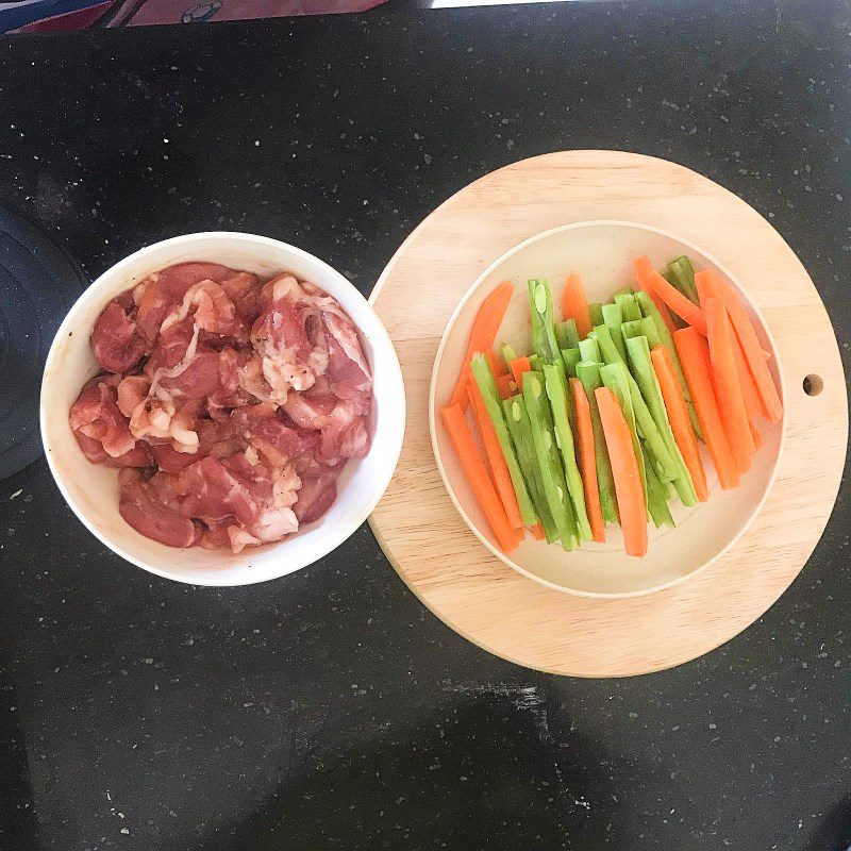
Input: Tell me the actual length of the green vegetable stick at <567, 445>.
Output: 9.5 cm
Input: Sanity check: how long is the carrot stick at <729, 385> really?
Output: 9.5 cm
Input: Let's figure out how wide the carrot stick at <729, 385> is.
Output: 1.3 cm
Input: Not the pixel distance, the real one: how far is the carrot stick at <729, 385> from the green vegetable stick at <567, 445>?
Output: 9.3 cm
